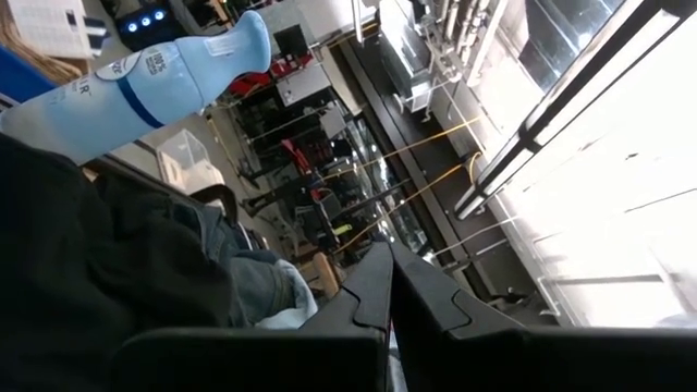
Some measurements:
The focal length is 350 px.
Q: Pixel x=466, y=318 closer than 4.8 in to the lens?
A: yes
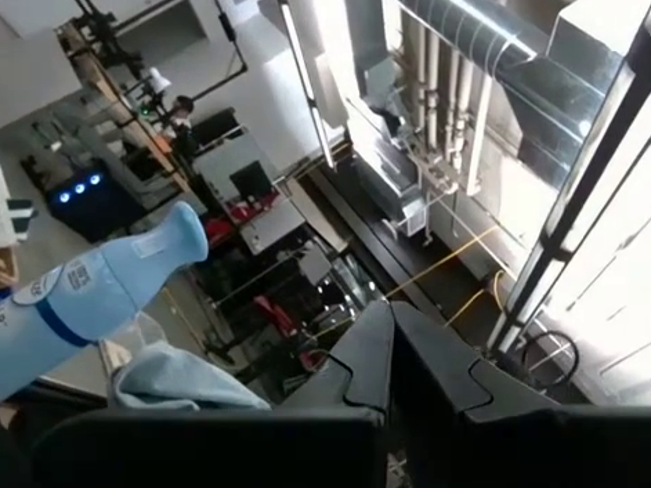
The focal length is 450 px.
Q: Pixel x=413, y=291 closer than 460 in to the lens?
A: yes
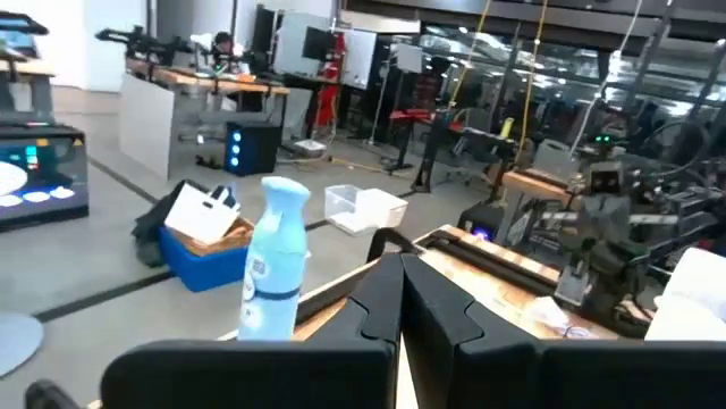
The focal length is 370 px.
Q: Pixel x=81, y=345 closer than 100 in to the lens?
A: yes
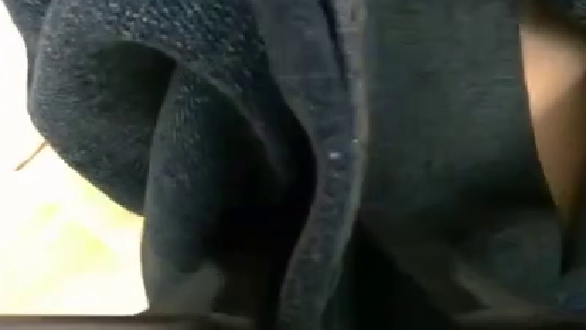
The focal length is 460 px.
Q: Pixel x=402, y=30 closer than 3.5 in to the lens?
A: no
